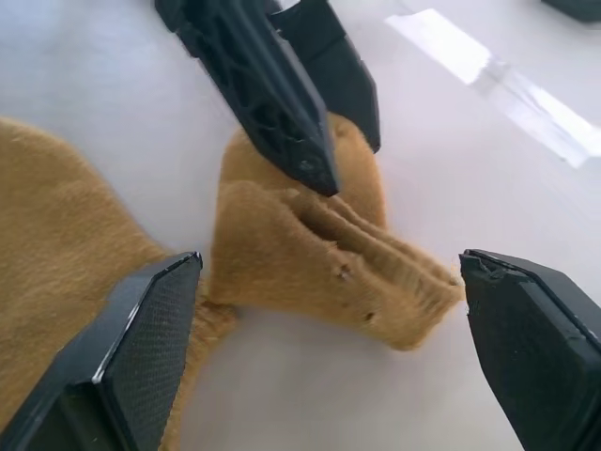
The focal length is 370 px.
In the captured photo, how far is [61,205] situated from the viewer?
0.469ft

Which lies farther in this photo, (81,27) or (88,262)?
(81,27)

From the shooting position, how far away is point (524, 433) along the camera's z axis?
70mm

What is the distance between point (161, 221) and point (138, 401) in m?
0.096

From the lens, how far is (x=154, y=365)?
0.070m

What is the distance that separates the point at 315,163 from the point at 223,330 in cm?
6.5

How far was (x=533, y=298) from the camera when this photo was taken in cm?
6.9

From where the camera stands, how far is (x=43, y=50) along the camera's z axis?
0.634 feet

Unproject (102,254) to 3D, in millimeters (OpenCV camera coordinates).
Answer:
(-70, 10, 134)

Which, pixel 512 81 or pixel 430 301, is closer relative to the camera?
pixel 430 301

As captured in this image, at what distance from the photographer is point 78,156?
0.159 metres

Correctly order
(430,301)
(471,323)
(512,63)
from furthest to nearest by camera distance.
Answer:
(512,63)
(430,301)
(471,323)

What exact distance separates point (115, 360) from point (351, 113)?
0.477 feet

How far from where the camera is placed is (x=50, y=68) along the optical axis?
0.613 ft

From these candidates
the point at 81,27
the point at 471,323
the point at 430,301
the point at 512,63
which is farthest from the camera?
the point at 512,63

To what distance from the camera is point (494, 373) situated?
0.268ft

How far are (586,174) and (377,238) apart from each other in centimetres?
18.2

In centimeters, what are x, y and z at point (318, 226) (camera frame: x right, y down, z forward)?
(0.9, 0.0, 13.4)

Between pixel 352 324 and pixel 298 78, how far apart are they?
0.083m

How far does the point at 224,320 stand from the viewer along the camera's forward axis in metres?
0.126

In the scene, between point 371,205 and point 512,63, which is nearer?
point 371,205

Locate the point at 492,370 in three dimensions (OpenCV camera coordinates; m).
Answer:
(0.044, 0.032, 0.082)

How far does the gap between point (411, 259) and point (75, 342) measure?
0.101 metres
